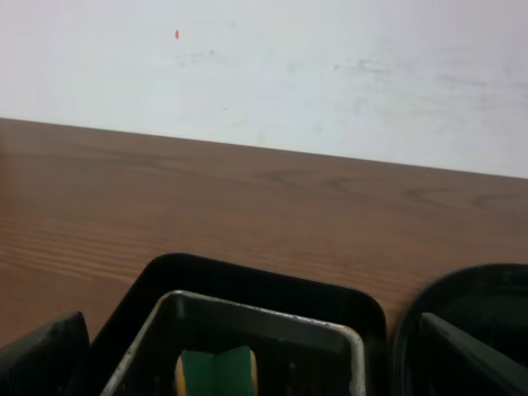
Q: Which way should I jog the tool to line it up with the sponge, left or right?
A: left
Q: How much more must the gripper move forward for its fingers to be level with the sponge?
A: 3.4 in
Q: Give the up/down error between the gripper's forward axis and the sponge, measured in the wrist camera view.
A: 5.0 in down
